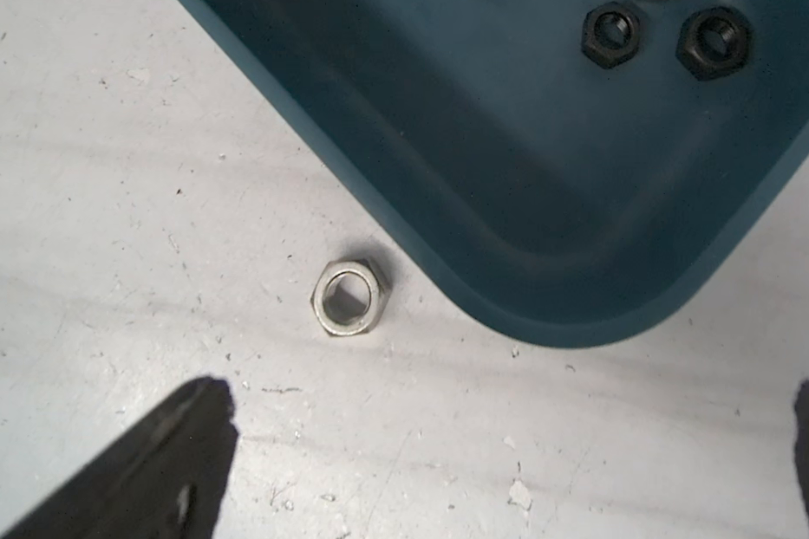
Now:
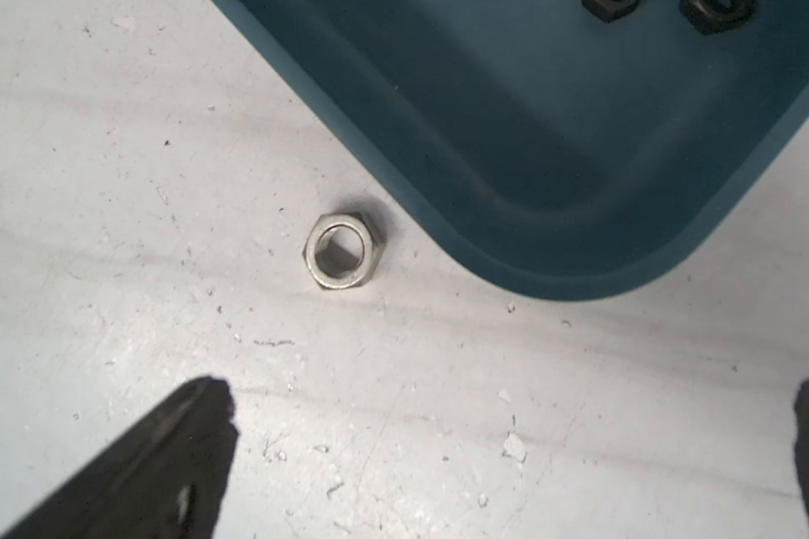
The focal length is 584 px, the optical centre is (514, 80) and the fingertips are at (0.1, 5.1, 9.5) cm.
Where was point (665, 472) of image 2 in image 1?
[671, 519]
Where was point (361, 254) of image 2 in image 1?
[368, 300]
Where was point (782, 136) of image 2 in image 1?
[778, 181]
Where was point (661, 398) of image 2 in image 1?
[665, 443]
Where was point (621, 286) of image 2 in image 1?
[623, 332]
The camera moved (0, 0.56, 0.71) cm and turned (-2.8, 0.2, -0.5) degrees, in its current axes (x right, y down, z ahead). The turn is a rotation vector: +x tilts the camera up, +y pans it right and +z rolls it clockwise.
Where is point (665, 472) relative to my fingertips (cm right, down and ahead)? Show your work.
In image 1: (671, 519)
Lens distortion: small
Corrected for the turn = (671, 519) rotated by (2.8, -0.2, 0.5) degrees = (660, 477)
Shift in x = 660 - 665 = -5 px, too small to triangulate
Estimated depth ~ 19.8 cm
Right of the camera ~ 5.1 cm
Down from the camera ~ 12.4 cm
Offset = (right, down, depth) - fingertips = (5.1, 12.4, 19.8) - (0.1, 5.1, 9.5) = (5.0, 7.3, 10.3) cm
Would closing now pinch that exact spot? no
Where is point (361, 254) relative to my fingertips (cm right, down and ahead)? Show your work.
In image 1: (368, 300)
Lens distortion: small, but non-square pixels can throw off triangulation
Estimated depth ~ 20.8 cm
Right of the camera ~ -5.4 cm
Down from the camera ~ 5.8 cm
Offset = (right, down, depth) - fingertips = (-5.4, 5.8, 20.8) - (0.1, 5.1, 9.5) = (-5.5, 0.7, 11.3) cm
Would closing now pinch that exact spot? no
